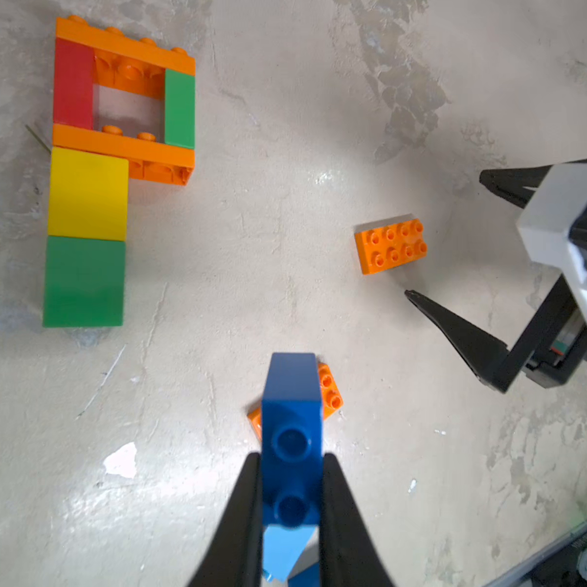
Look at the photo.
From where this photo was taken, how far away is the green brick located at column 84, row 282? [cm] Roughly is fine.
~15 cm

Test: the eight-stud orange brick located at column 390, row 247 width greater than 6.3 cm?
No

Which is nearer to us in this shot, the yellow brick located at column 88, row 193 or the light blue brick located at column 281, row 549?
The yellow brick

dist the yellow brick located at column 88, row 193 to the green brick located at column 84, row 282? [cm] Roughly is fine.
~4 cm

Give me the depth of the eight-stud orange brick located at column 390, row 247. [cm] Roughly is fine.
~26 cm

